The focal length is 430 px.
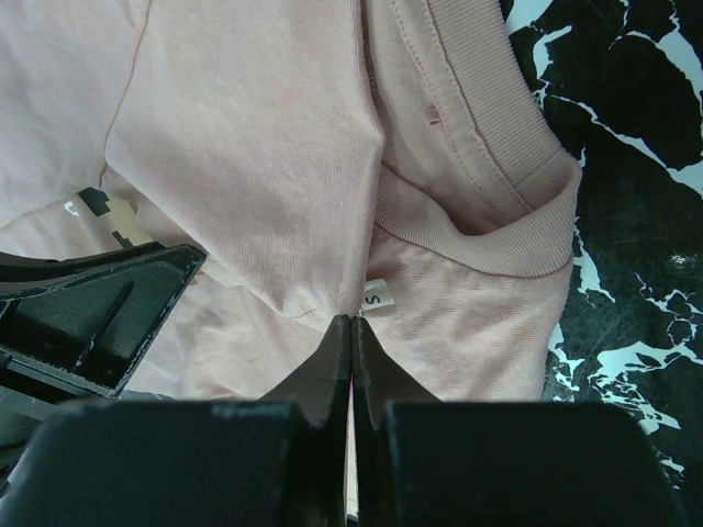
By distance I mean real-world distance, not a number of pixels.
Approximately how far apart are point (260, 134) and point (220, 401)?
0.15m

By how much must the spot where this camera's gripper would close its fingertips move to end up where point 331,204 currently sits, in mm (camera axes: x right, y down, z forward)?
(-8, -44, 16)

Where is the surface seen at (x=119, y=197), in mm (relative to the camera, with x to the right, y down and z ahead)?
(-151, -45, 272)

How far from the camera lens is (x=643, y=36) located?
10.5 centimetres

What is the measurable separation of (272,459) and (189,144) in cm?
18.6

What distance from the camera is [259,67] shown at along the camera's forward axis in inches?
5.98

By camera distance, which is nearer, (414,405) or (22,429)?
(414,405)

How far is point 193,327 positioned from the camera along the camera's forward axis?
1.022 ft

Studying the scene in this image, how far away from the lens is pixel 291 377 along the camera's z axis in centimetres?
9.3

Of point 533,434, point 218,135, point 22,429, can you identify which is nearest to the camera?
point 533,434

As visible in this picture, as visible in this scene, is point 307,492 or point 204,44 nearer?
point 307,492

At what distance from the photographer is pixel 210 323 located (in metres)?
0.30

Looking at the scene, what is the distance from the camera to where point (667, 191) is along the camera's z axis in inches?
4.75

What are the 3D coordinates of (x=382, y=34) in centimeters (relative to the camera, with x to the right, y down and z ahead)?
(0.8, -7.1, 13.0)

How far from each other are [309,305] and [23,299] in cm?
13.6

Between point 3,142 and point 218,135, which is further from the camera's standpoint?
point 3,142

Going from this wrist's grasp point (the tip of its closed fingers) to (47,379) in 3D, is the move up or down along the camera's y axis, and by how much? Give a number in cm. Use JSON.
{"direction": "down", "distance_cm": 3.4}

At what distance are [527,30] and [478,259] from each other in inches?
2.77

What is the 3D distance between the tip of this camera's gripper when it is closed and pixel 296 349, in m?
0.12

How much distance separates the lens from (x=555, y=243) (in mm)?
132

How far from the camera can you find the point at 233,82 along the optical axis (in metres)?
0.16

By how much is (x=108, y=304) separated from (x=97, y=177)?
0.329 feet

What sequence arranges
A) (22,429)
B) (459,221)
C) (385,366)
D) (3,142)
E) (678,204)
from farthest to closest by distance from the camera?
(3,142) > (22,429) > (459,221) > (678,204) > (385,366)

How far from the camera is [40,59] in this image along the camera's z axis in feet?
0.71

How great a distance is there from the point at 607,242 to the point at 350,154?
0.09m

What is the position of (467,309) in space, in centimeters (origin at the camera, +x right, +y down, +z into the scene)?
(4.4, 1.6, 17.0)

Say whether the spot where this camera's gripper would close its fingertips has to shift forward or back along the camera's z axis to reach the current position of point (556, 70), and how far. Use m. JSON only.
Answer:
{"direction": "back", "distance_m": 0.031}
